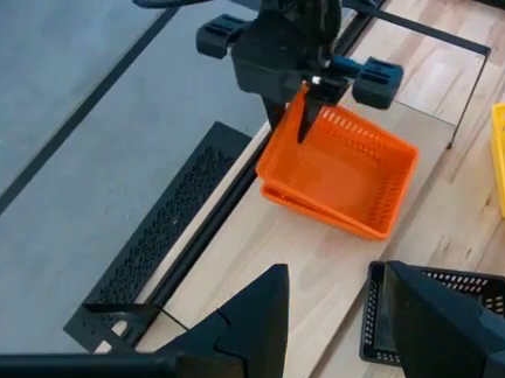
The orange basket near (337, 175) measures 164 millimeters across.
